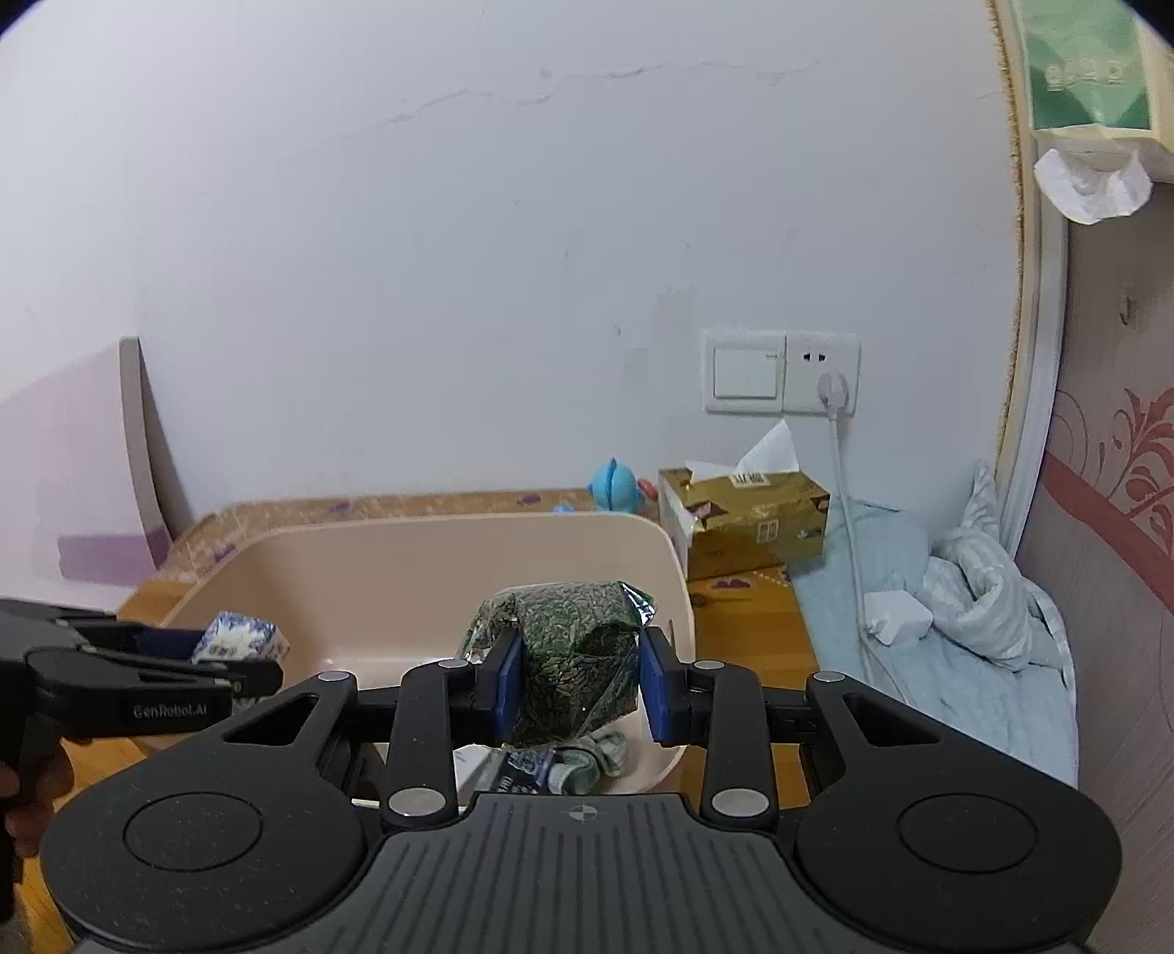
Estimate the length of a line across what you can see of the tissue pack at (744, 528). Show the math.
Real size ≈ 8.4 cm
Edge pixels: (744, 472), (744, 570)
Size in pixels = 570 - 472 = 98 px
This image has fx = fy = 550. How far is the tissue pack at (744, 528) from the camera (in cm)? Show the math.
Depth = focal length × real size / size in pixels = 550 × 8.4 / 98 = 47.1 cm
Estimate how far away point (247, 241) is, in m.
0.51
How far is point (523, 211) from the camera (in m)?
0.49
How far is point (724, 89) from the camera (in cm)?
40.3
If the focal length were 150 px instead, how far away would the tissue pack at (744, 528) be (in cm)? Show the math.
Depth = focal length × real size / size in pixels = 150 × 8.4 / 98 = 12.9 cm
